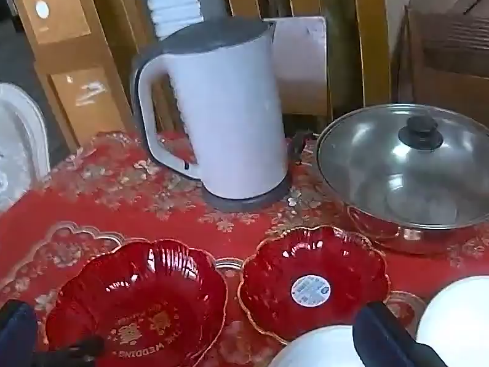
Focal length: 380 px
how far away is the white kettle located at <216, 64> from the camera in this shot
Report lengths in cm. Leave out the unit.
40.1
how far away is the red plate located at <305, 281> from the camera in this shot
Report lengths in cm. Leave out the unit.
40.5
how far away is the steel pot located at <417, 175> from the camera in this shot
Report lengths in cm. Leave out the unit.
46.4
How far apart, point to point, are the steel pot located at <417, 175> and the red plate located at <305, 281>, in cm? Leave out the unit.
23.2
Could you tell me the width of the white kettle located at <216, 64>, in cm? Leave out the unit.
18.2
